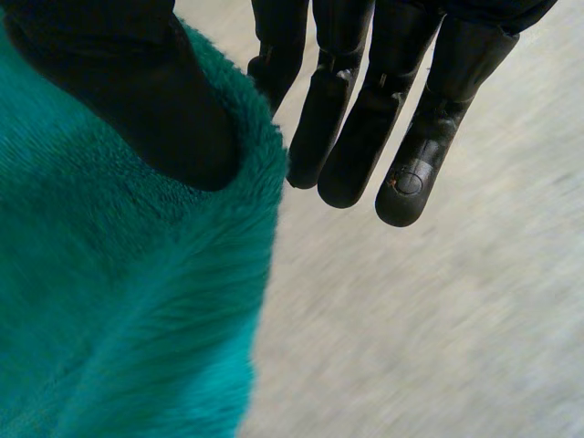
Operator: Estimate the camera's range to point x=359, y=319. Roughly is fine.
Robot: Approximately 14 inches
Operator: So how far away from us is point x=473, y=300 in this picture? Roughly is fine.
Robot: Approximately 13 inches
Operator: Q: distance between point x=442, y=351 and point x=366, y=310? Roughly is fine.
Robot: Approximately 3 inches
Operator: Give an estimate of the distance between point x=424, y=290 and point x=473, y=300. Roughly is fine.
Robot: Approximately 2 inches
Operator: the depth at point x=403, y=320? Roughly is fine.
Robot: Approximately 14 inches
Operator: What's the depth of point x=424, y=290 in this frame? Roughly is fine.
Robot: Approximately 14 inches
